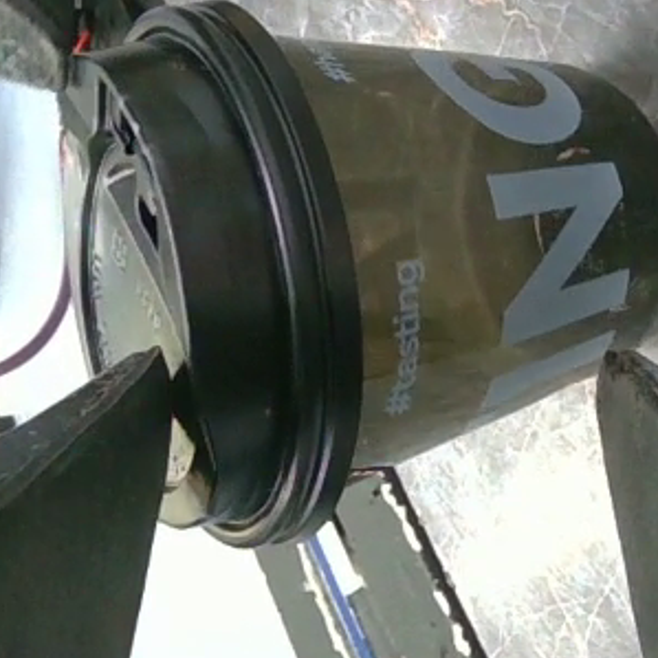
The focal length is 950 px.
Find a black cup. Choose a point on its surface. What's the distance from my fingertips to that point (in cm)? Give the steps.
Where the fingertips would meet: at (383, 370), depth ≈ 15.0 cm
Black cup: at (381, 227), depth ≈ 13.1 cm
Ahead = object depth - fingertip depth = 13.1 - 15.0 = -1.9 cm
Right of the fingertips ≈ 0.0 cm
Down from the fingertips ≈ -2.2 cm
Straight-line distance = √(ahead² + right² + down²) = √((-1.9)² + 0.0² + (-2.2)²) = 2.9 cm
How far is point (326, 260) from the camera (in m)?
0.13
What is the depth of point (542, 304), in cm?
15.4
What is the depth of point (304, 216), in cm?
12.5
